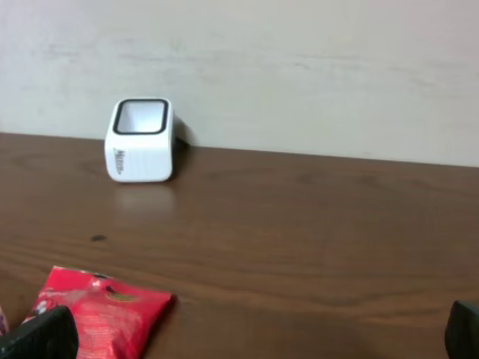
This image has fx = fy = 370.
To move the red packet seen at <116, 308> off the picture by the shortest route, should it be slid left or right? left
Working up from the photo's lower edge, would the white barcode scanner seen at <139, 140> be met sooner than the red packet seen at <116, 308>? no
